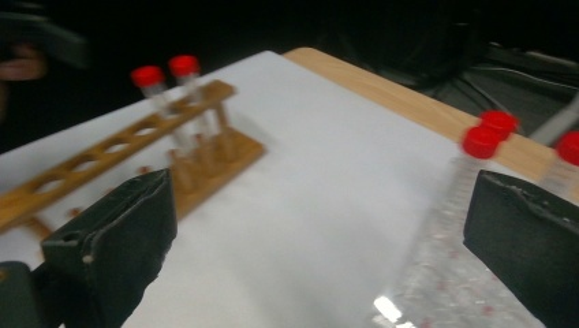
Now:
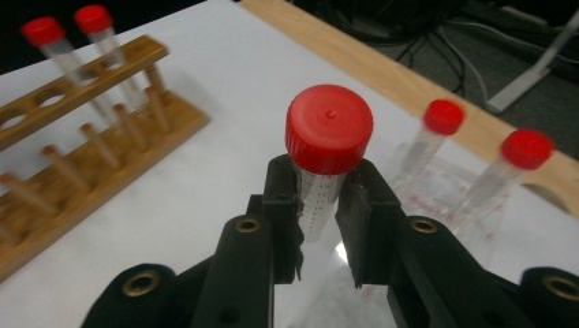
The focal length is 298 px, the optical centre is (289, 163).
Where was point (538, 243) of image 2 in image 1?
out of view
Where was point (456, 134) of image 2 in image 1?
[499, 158]
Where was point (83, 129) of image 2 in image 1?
[169, 153]
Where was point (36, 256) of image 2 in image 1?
hidden
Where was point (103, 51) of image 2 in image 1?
[186, 91]
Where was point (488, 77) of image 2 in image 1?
[521, 117]
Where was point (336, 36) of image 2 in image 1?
[373, 79]
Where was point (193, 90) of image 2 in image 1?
[249, 128]
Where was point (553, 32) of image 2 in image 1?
out of view
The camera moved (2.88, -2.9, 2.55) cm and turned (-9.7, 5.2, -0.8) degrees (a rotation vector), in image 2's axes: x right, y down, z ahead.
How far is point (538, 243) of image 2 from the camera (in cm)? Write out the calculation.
Same point in image 1: out of view, so can't triangulate
Estimated depth ≈ 25.3 cm
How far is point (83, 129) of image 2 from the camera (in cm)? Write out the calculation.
Same point in image 1: (169, 153)
Lens distortion: small
Corrected for the turn = (169, 153) rotated by (9.7, -5.2, 0.8) degrees = (134, 98)
Disparity in x = 134 - 83 = 51 px
Pixels from centre = 134 - 289 = -155 px
Depth = (focal length × move right - pixels from centre × move ahead) / disparity = (298 × 2.88 - (-155) × 2.55) / 51 = (858.24 - (-395.25)) / 51 = 1253.49 / 51 = 24.6 cm
